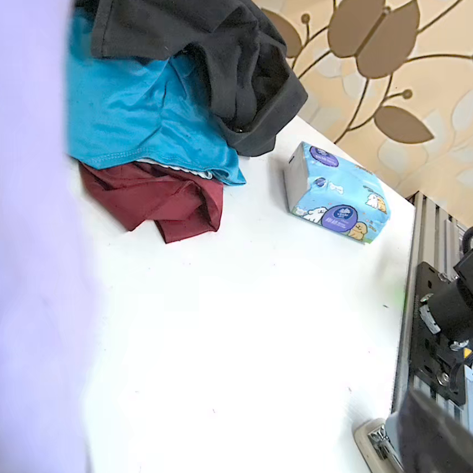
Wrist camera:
how far away is the maroon garment at (141, 190) from the camera in this shot
Use inches. No need to be exact. Just the number.
16
Estimate the camera's range to the dark garment at (163, 3). Use inches. No need to be exact. Just the number.
18
length the maroon garment at (141, 190) please
Use inches. No need to be exact. Just the number.
6
The teal-blue garment at (137, 102) is how far from the camera? Use inches. No need to be exact. Just the number.
18
